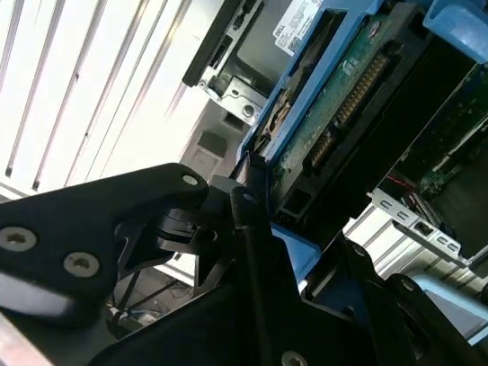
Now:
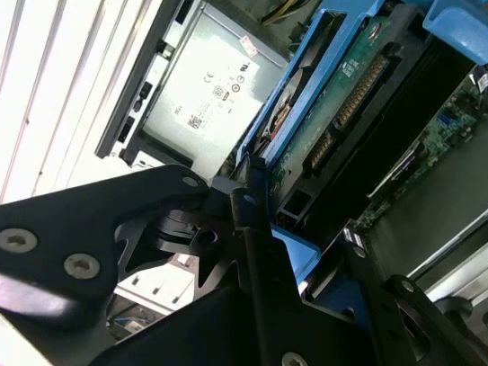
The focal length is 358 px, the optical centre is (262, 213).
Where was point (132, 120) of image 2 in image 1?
[230, 40]
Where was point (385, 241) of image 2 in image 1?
[462, 203]
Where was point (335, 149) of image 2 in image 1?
moved
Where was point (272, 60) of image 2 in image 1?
out of view
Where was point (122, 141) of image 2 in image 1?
[215, 67]
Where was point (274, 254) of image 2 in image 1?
on the gripper
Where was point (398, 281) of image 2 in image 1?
on the gripper
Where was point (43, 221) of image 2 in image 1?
on the gripper
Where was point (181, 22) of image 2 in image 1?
out of view
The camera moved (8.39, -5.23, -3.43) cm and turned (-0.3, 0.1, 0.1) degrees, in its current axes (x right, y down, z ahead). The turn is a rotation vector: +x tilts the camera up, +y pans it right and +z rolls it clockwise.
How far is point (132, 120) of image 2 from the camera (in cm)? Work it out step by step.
In image 1: (230, 40)
Lens distortion: small
Without the rotation = (230, 40) rotated by (0.3, -0.1, -0.1) degrees = (229, 38)
Shift in x = 229 - 132 = 97 px
Pixels from centre = 229 - 262 = -33 px
Depth = (focal length * move right - pixels from centre * move ahead) / shift = (358 * 8.39 - (-33) * (-3.43)) / 97 = (3003.62 - 113.19) / 97 = 2890.43 / 97 = 29.8 cm
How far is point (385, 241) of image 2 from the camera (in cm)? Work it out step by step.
In image 1: (462, 203)
Lens distortion: small
Without the rotation = (462, 203) rotated by (0.3, -0.1, -0.1) degrees = (461, 201)
Shift in x = 461 - 385 = 76 px
Pixels from centre = 461 - 262 = 199 px
Depth = (focal length * move right - pixels from centre * move ahead) / shift = (358 * 8.39 - 199 * (-3.43)) / 76 = (3003.62 - (-682.57)) / 76 = 3686.19 / 76 = 48.5 cm
